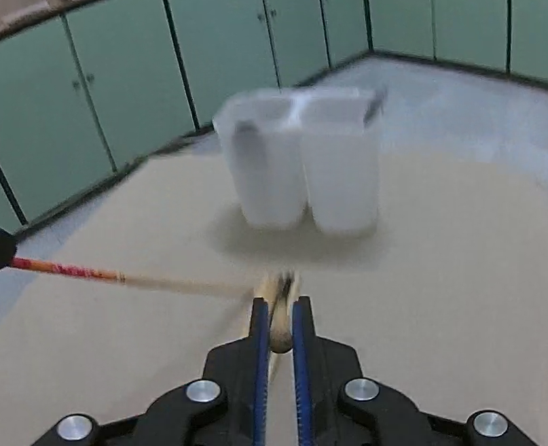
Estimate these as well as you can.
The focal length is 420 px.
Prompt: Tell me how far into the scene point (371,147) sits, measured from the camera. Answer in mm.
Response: 329 millimetres

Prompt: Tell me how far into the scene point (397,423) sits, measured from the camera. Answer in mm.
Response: 70 millimetres

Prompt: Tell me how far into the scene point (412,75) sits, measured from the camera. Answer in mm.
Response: 2139 millimetres

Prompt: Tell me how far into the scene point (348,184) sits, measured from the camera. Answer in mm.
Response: 361 millimetres

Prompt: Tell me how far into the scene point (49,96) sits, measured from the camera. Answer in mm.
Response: 1300 millimetres

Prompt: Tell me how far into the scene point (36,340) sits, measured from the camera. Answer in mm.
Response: 343 millimetres

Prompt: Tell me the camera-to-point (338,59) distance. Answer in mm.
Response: 2275 millimetres

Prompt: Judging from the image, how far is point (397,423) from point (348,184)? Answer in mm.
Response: 302 millimetres

